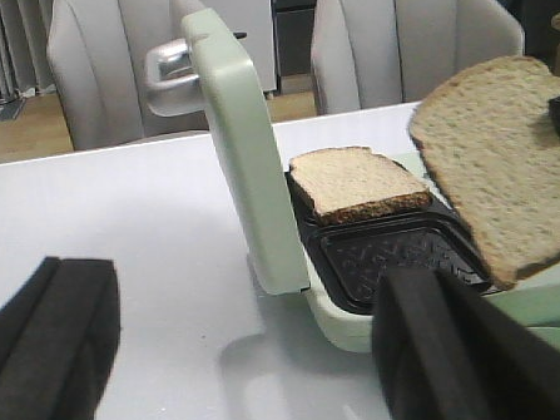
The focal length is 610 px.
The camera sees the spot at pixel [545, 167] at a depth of 37.2 cm.
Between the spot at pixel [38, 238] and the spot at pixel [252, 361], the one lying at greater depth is the spot at pixel [38, 238].
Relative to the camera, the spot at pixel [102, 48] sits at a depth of 165.1 cm.
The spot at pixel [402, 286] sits 11.1 cm from the camera.
